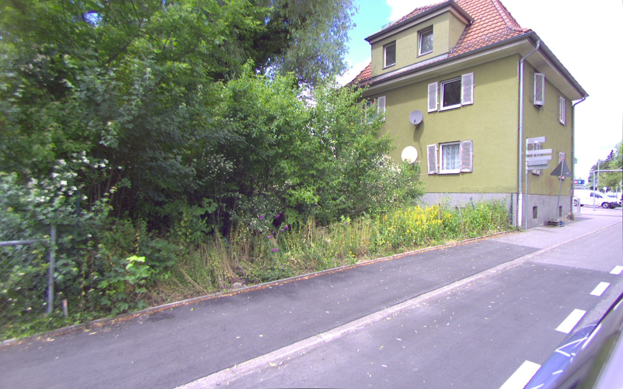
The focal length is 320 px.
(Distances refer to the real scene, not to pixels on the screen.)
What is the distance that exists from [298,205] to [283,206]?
51cm

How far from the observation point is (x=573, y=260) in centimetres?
716

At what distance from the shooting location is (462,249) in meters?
8.05

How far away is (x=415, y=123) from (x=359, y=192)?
8.12m

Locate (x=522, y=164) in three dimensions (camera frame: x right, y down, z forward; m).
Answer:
(8.07, -0.97, 12.08)

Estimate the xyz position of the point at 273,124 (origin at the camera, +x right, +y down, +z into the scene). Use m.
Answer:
(-0.68, -1.29, 6.46)

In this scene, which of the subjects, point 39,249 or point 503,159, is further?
point 503,159

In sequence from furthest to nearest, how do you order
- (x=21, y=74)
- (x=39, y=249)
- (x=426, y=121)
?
(x=426, y=121), (x=21, y=74), (x=39, y=249)

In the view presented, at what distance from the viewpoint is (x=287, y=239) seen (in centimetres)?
661

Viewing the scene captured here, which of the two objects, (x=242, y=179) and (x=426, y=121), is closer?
(x=242, y=179)

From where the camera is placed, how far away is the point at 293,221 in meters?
7.18

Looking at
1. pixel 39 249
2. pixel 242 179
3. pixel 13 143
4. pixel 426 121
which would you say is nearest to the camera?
pixel 39 249

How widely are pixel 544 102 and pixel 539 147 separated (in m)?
1.83

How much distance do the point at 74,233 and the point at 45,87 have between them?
183 cm

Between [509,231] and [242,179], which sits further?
[509,231]

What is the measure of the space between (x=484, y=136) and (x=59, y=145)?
13.8 metres

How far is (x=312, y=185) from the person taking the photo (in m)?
7.62

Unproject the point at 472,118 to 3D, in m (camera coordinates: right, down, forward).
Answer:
(6.90, -2.90, 13.45)

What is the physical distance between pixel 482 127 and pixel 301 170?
31.5 feet

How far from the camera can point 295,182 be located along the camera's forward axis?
22.4 feet

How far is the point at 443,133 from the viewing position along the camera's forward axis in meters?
14.4

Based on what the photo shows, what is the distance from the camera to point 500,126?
41.4 feet

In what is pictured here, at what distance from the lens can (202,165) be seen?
5.82 meters
